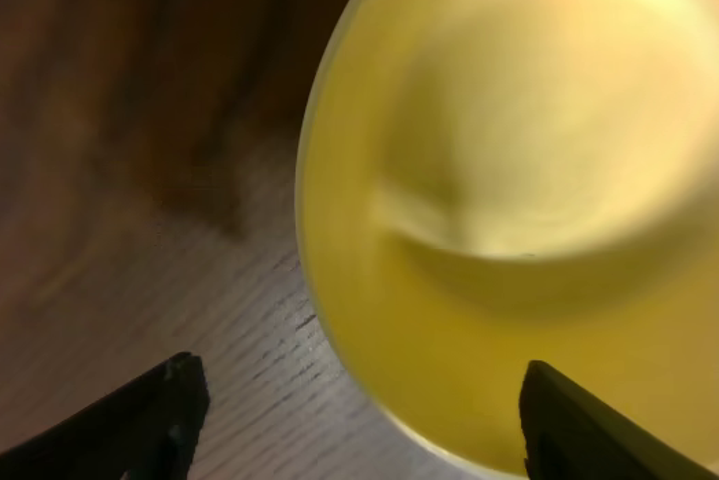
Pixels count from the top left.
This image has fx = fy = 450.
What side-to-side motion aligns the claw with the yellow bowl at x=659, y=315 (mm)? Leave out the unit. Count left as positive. -80
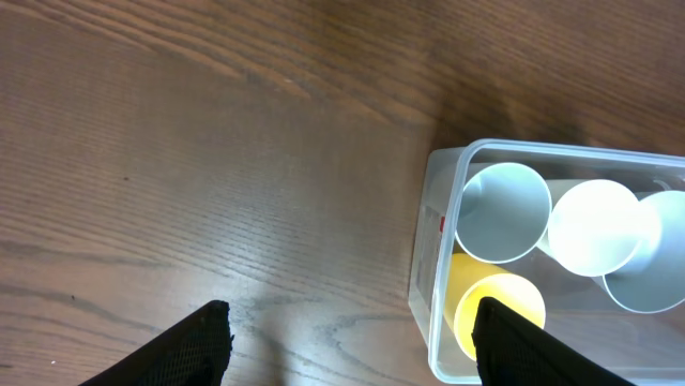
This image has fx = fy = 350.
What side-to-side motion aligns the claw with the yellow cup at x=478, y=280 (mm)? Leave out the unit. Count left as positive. -103
